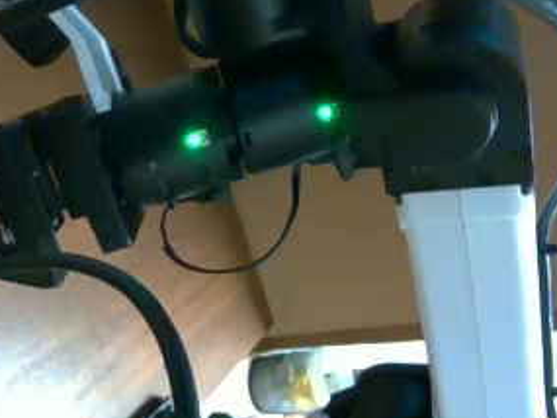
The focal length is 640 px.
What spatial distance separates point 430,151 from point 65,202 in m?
0.15

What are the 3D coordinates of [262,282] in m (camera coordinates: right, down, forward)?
(-0.030, 0.127, 1.104)

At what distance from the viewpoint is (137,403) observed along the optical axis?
0.76 metres

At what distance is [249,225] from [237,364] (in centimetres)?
23.9

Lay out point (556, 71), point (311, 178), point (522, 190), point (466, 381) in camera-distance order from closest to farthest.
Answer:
point (522, 190) → point (466, 381) → point (556, 71) → point (311, 178)

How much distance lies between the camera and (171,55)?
1004 millimetres

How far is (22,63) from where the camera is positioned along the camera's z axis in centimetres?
70.9

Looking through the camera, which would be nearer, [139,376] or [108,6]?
[139,376]

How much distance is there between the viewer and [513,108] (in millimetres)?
246

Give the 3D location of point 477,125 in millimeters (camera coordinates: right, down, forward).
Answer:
(72, -30, 243)

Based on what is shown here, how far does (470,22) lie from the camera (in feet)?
0.83

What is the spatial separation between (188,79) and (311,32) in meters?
0.06

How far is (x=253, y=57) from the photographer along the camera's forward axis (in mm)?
270

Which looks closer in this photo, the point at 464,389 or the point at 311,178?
the point at 464,389

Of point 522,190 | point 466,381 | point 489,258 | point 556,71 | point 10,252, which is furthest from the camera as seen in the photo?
point 556,71

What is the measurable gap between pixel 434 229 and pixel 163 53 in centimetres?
78.1

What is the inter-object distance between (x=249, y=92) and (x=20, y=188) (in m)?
0.10

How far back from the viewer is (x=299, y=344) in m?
1.08

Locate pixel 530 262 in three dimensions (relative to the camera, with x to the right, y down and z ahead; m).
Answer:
(0.109, 0.024, 0.291)

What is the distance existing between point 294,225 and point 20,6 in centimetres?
82.5

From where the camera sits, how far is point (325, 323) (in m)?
1.07

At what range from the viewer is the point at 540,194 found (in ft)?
2.92

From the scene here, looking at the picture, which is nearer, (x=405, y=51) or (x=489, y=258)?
(x=405, y=51)
